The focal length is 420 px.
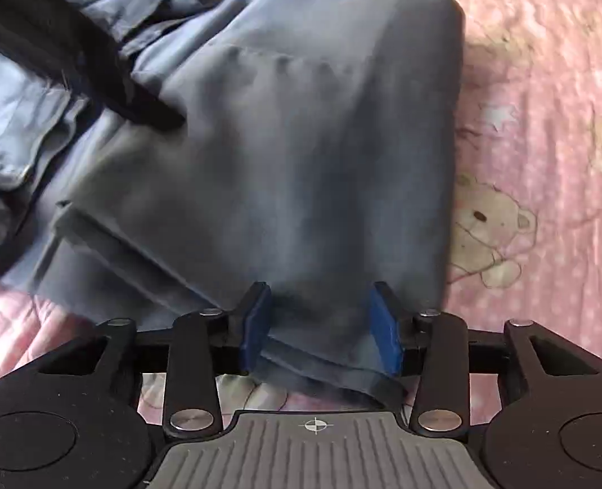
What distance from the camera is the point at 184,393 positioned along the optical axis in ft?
0.23

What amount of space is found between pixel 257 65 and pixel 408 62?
78 mm

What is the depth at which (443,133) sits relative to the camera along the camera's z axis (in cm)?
18.3

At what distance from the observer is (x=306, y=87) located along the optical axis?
18.8cm

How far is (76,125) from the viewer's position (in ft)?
0.72

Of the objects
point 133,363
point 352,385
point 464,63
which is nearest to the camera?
point 133,363

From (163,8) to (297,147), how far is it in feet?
0.71

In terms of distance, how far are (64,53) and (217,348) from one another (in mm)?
93

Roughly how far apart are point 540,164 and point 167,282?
0.18m

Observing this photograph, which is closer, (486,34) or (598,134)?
(598,134)

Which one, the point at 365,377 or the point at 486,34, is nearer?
the point at 365,377

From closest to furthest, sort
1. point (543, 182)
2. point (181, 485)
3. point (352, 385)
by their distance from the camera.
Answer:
point (181, 485) < point (352, 385) < point (543, 182)

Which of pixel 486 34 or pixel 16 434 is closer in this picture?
pixel 16 434

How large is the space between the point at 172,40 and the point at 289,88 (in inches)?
4.87

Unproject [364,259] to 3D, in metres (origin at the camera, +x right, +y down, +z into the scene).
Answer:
(0.023, 0.005, 0.153)

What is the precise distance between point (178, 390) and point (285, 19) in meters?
0.23

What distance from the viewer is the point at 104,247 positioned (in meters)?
0.14

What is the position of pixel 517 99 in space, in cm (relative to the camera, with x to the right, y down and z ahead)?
(12.6, -8.4, 21.2)

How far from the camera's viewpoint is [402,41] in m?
0.21

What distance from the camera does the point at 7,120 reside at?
229 mm

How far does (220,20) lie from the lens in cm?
25.7

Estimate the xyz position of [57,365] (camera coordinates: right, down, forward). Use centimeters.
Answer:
(-5.0, 2.5, 7.4)

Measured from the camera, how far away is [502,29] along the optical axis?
0.872 feet
